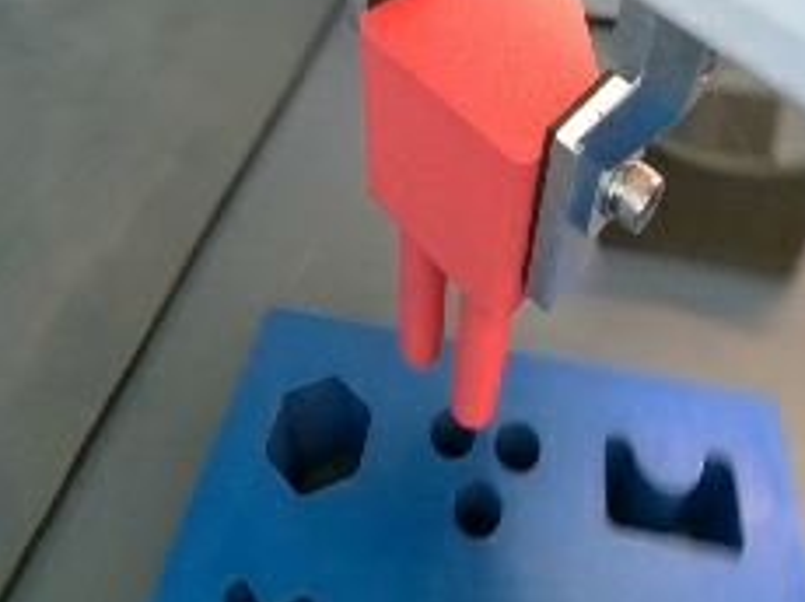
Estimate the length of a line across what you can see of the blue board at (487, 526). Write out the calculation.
Real span: about 23.0 cm
Opposite edges: (183, 526), (799, 526)
Apparent span = 799 - 183 = 616 px
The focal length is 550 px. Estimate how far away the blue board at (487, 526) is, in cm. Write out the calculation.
Distance = focal length * real span / apparent span = 550 * 23.0 / 616 = 20.5 cm
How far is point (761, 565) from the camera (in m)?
0.20
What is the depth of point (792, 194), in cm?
30.3
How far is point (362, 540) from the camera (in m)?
0.20
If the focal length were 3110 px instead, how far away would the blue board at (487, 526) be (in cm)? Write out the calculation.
Distance = focal length * real span / apparent span = 3110 * 23.0 / 616 = 116.1 cm
